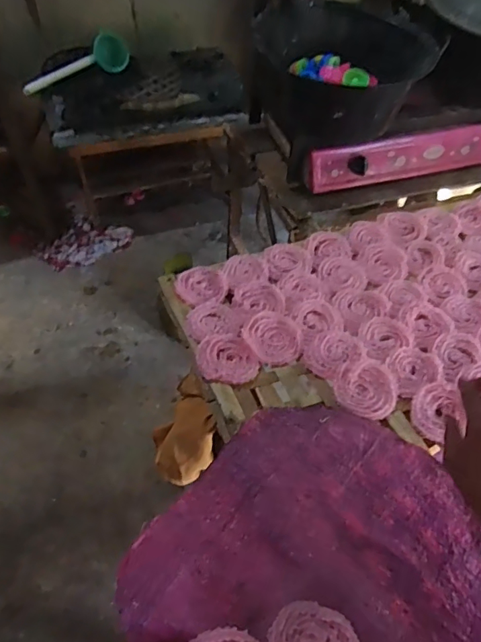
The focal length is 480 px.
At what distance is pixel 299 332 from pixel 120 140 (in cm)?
136.2

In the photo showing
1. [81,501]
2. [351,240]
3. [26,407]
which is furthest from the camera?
[26,407]

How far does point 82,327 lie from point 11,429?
0.422 metres

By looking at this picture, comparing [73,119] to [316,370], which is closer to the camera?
[316,370]

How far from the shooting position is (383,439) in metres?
0.518

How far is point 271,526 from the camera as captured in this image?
447mm

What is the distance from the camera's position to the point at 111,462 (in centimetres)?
144.5

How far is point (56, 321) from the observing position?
5.792ft

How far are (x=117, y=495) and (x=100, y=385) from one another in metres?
0.369

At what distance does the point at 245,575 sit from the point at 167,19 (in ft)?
6.749

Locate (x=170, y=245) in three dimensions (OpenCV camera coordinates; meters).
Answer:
(-0.286, -0.310, 2.034)

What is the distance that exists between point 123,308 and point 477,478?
1537 millimetres

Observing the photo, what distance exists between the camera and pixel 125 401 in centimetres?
153.3

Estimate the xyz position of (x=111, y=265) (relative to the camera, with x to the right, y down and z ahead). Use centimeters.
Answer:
(-50.6, -21.4, 193.5)

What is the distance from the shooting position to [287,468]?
1.618 ft

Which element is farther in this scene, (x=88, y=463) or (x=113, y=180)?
(x=113, y=180)

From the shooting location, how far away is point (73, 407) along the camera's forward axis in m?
1.548

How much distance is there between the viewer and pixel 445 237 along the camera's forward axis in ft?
2.424

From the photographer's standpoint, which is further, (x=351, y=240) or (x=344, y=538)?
(x=351, y=240)

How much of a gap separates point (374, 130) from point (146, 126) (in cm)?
93.6

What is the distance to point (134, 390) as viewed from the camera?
1.552 metres

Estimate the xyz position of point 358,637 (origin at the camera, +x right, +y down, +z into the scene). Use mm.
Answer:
(98, 264, 372)

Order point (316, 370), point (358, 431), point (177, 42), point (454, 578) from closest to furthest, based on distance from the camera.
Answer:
point (454, 578) < point (358, 431) < point (316, 370) < point (177, 42)
